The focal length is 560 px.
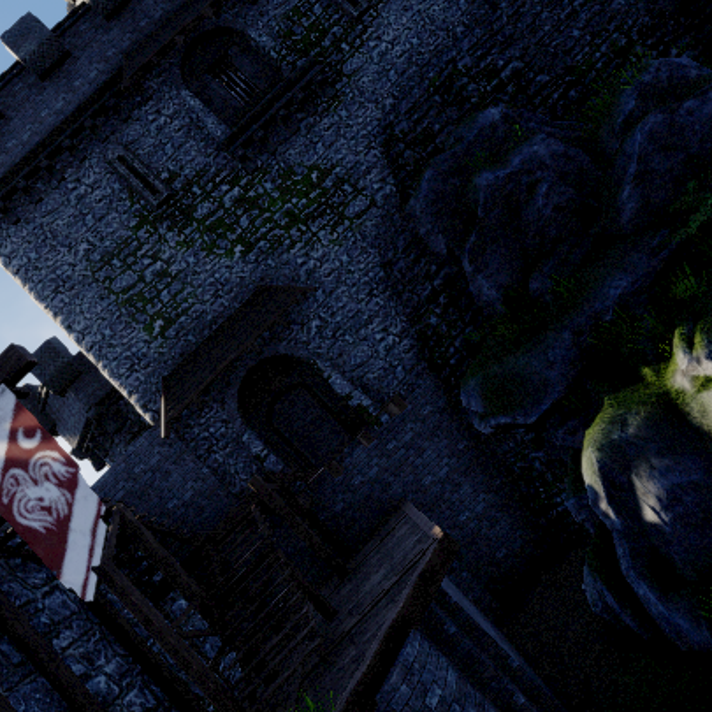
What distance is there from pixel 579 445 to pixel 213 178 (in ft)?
45.1

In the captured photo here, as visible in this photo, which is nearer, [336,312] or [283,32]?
[336,312]

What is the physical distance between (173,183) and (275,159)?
346cm

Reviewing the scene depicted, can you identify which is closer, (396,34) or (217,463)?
(217,463)

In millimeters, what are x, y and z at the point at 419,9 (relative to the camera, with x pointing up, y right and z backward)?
(11674, 2078, -19668)

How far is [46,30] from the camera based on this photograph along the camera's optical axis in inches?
719

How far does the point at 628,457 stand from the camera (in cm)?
1013

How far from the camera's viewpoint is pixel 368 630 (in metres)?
9.01

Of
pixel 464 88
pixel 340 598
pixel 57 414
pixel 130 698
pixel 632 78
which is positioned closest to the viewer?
pixel 130 698

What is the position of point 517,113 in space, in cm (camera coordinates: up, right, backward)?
(710, 471, -1714)

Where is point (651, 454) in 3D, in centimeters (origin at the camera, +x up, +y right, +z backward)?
(-174, 509, -998)

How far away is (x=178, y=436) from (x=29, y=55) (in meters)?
13.4

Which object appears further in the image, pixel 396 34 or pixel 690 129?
pixel 396 34

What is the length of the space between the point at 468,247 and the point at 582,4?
1032cm

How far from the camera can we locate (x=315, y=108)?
61.5ft

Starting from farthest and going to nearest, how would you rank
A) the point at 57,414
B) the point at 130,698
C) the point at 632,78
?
the point at 57,414, the point at 632,78, the point at 130,698

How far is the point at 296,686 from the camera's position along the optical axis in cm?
950

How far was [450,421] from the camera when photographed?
17.3 meters

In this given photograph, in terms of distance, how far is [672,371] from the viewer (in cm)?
1058

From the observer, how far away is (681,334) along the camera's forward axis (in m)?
10.5

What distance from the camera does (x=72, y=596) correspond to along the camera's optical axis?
10.8m

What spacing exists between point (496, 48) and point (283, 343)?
11.8 meters

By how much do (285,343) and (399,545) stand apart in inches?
311
